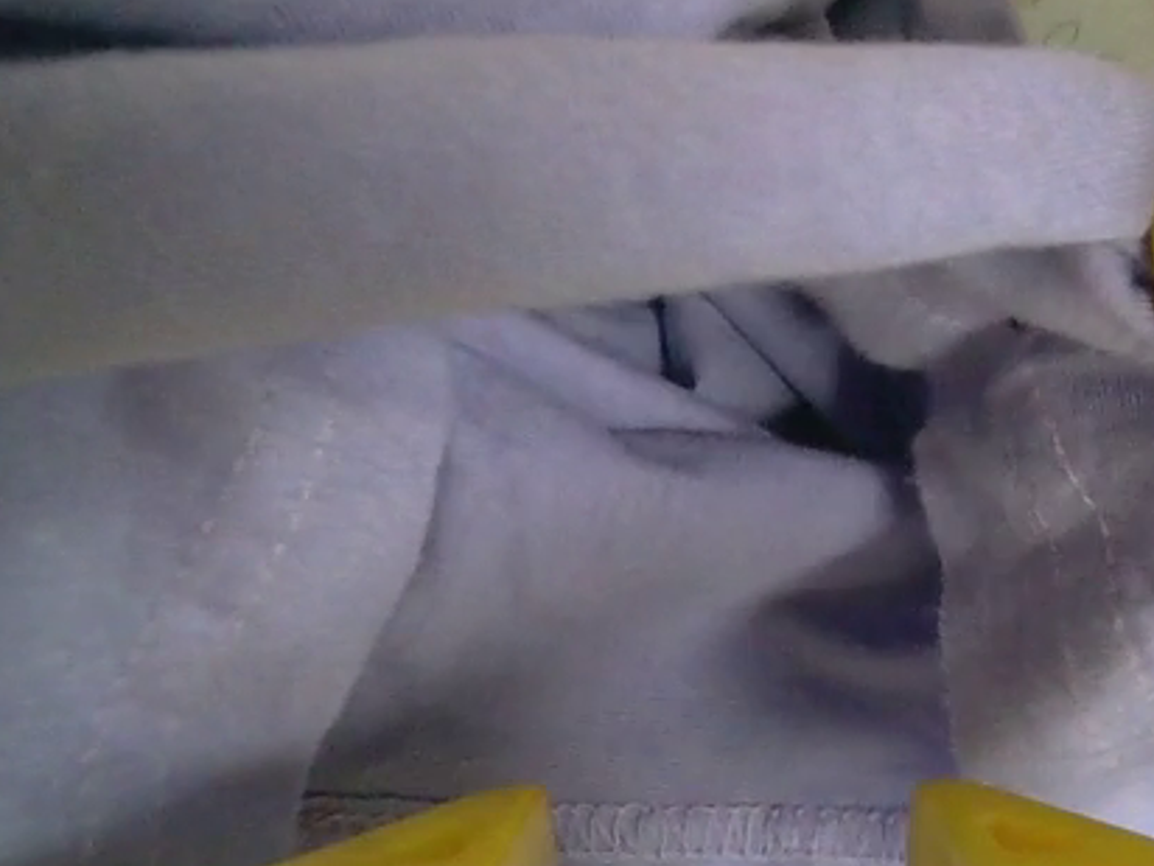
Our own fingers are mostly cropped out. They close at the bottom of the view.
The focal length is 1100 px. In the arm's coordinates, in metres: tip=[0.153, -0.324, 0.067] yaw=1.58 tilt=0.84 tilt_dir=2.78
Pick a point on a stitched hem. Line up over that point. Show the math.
Stitched hem: pixel (732, 830)
Spot straight below the gripper: (612, 822)
Error right in the picture ≈ 0.015 m
Error up in the picture ≈ -0.002 m
Picture right, in the arm's axes = (cos(yaw), sin(yaw)) = (cos(1.58), sin(1.58)) = (-0.009, 1.000)
Picture up, in the arm's axes = (-sin(yaw), cos(yaw)) = (-1.000, -0.009)
Move = error right × picture right + error up × picture up = 0.015 × (-0.009, 1.000) + (-0.002) × (-1.000, -0.009) = (0.002, 0.015) m
New position = tip + move = (0.153, -0.324) + (0.002, 0.015) = (0.155, -0.309) m
Distance to move = √(0.002² + 0.015²) = 0.015 m
Already lined up (within 0.02 m)? 0.015 < 0.02, so yes
